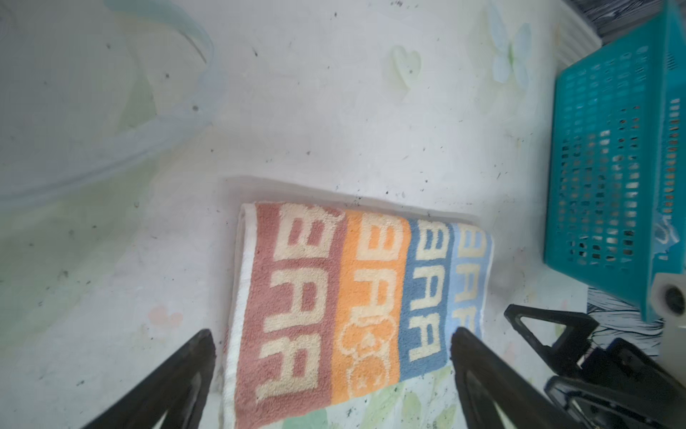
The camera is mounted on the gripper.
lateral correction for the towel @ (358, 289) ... right
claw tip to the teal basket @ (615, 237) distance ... 16 inches
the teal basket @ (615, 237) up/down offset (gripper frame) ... down 3 inches
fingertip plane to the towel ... 3 inches
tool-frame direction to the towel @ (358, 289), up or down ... down
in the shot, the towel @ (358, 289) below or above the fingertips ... above
